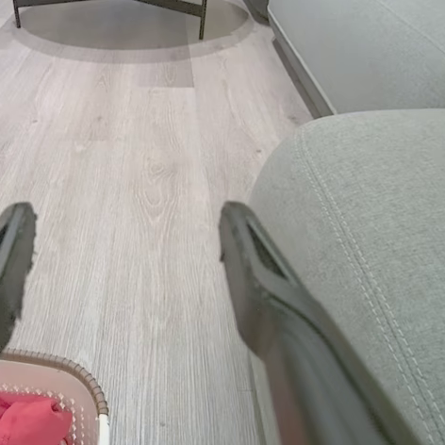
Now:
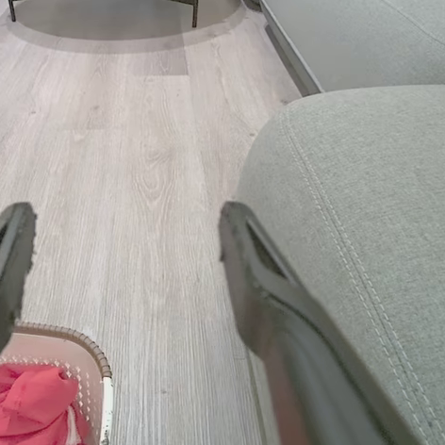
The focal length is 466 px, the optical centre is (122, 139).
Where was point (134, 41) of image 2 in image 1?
[139, 52]
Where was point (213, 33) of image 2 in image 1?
[220, 46]
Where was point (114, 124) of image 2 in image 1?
[117, 136]
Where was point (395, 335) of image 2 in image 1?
[430, 392]
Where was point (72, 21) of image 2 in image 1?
[76, 29]
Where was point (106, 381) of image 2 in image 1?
[101, 418]
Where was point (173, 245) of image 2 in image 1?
[175, 266]
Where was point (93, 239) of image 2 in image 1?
[92, 257]
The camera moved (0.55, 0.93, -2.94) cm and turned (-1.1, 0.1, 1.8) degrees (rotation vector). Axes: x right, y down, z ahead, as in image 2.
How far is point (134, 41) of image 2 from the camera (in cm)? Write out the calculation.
Match in image 1: (139, 52)
Lens distortion: small
Corrected for the turn = (139, 52) rotated by (1.1, -0.1, -1.8) degrees = (135, 42)
Parallax in x = 135 − 134 = 1 px, too small to triangulate
Estimated depth ≈ 160.3 cm
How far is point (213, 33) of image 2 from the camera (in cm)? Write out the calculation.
Match in image 1: (220, 46)
Lens distortion: small
Corrected for the turn = (220, 46) rotated by (1.1, -0.1, -1.8) degrees = (216, 34)
Parallax in x = 216 − 213 = 3 px, too small to triangulate
Estimated depth ≈ 162.6 cm
